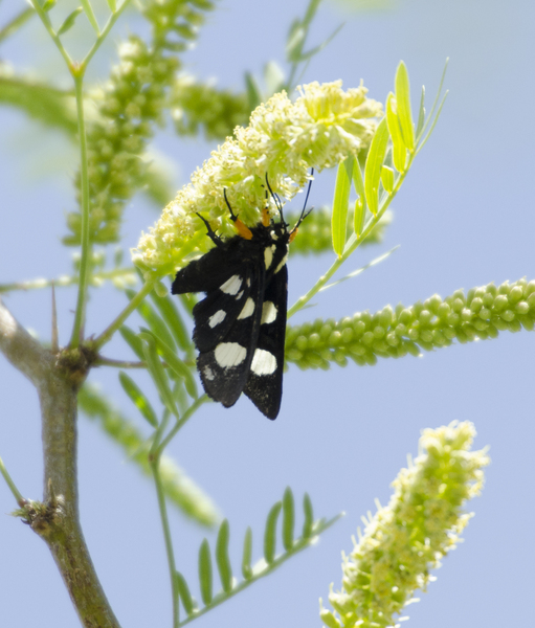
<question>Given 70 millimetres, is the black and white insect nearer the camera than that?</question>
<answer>No</answer>
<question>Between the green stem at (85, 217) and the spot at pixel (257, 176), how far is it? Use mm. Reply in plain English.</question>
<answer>Measured point to point, the spot at pixel (257, 176) and the green stem at (85, 217) are 19 millimetres apart.</answer>
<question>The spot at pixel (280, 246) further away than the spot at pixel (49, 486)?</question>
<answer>Yes</answer>
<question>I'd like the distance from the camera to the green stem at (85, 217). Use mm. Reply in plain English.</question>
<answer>From where the picture was taken, the green stem at (85, 217) is about 118 millimetres away.</answer>
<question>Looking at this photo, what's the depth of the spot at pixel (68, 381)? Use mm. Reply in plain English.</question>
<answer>The range from the camera to the spot at pixel (68, 381) is 119 millimetres.</answer>
